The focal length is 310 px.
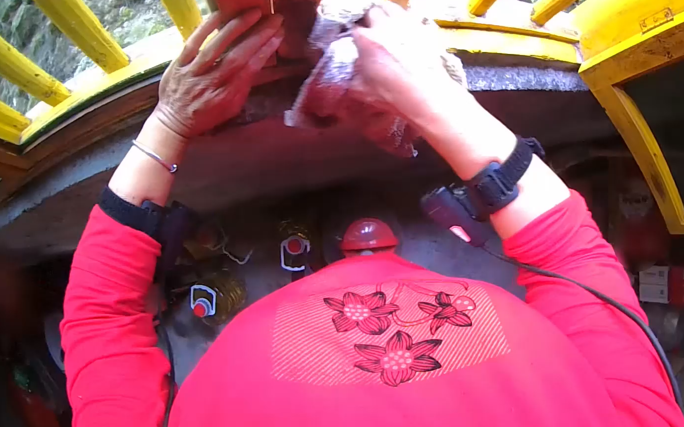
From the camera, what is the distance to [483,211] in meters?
0.24

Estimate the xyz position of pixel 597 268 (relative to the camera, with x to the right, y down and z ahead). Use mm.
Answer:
(200, 45, 176)

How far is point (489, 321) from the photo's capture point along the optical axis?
0.16 meters

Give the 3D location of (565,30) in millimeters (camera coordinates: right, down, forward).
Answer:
(332, -296, 314)

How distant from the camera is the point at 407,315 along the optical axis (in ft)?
0.63

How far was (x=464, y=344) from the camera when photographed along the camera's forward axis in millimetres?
153

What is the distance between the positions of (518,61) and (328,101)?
11.08 inches

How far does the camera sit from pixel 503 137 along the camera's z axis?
21.8cm

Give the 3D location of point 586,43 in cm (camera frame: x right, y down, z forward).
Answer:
(37.1, -28.0, 30.8)

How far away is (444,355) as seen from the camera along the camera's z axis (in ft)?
0.51

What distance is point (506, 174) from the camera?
0.21m

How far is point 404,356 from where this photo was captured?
0.17 meters

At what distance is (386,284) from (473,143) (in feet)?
0.43

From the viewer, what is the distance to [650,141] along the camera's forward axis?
284mm

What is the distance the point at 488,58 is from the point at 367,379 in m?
0.38
